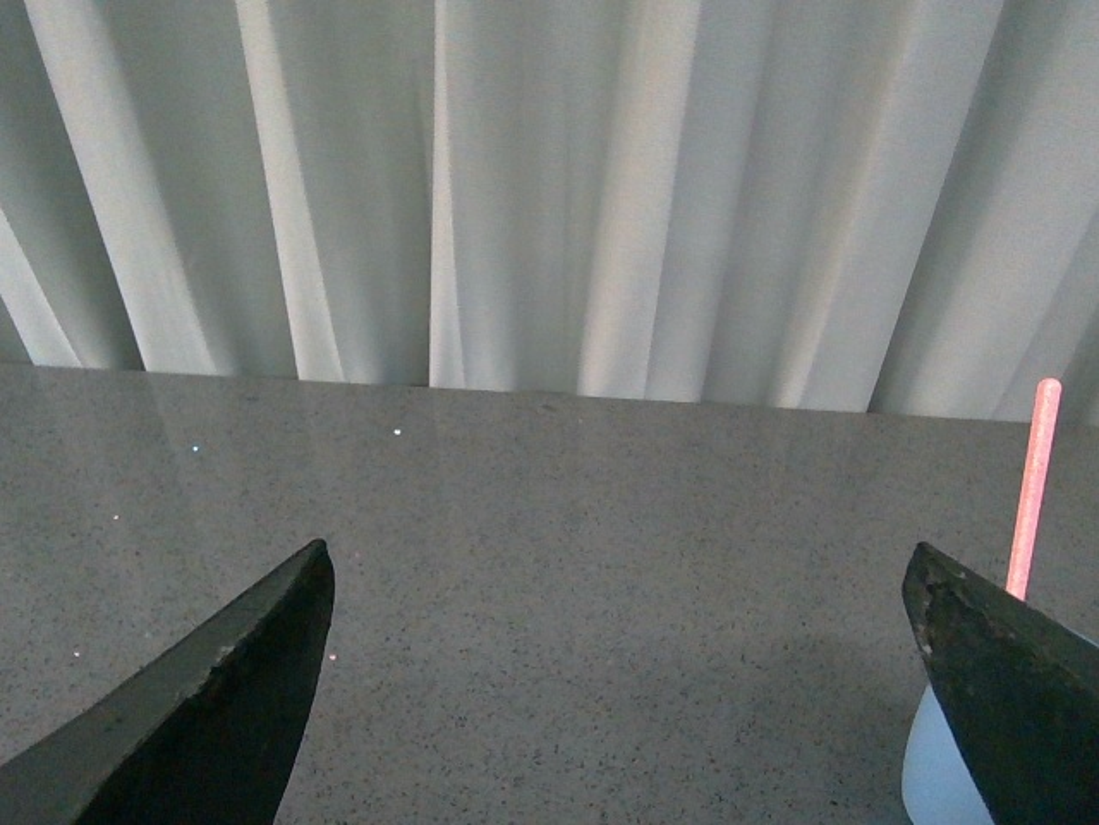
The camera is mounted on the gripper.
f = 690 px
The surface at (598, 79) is 28.9 cm above the table.
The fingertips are 26.5 cm off the table.
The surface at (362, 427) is 0.0 cm above the table.
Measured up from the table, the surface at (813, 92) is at 28.7 cm.
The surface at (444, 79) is 28.8 cm above the table.
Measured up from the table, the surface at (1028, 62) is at 31.3 cm.
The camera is 33.6 cm above the table.
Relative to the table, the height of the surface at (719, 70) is 30.0 cm.
